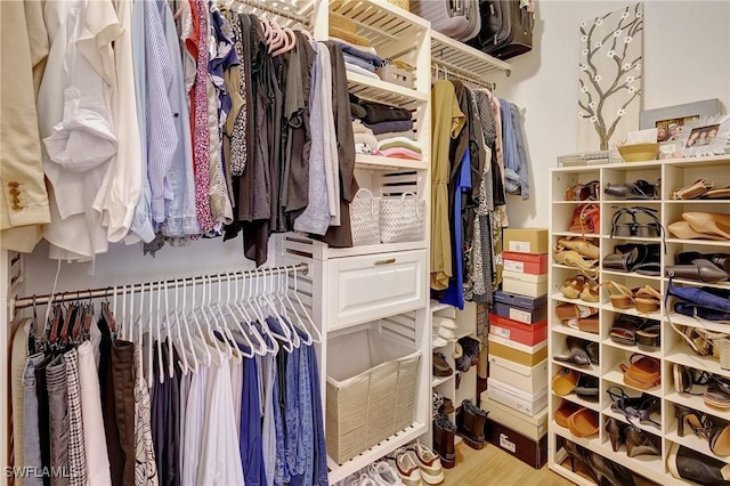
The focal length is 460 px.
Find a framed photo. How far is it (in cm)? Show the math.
Location: (676, 118)
Edge pixels: (639, 127), (719, 104)
Size in pixels = √((719 - 639)² + (127 - 104)²) = 83 px
Physical size ≈ 35.9 cm
Distance from the camera = focal length × physical size / size in pixels = 460 × 35.9 / 83 = 199.0 cm
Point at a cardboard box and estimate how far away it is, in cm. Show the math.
Location: (516, 418)
Edge pixels: (479, 403), (546, 431)
Size in pixels = √((546 - 479)² + (431 - 403)²) = 73 px
Physical size ≈ 35.3 cm
Distance from the camera = focal length × physical size / size in pixels = 460 × 35.3 / 73 = 222.4 cm
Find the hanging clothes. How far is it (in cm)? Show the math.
Location: (439, 178)
Edge pixels: (439, 288), (446, 82)
Size in pixels = √((446 - 439)² + (288 - 82)²) = 206 px
Physical size ≈ 90.4 cm
Distance from the camera = focal length × physical size / size in pixels = 460 × 90.4 / 206 = 201.9 cm
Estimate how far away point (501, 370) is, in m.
2.308
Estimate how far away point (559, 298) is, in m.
2.086
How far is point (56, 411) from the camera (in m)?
1.155
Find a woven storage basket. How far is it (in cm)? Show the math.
Location: (367, 391)
Edge pixels: (347, 460), (383, 337)
Size in pixels = √((383 - 347)² + (460 - 337)²) = 128 px
Physical size ≈ 53.3 cm
Distance from the camera = focal length × physical size / size in pixels = 460 × 53.3 / 128 = 191.5 cm
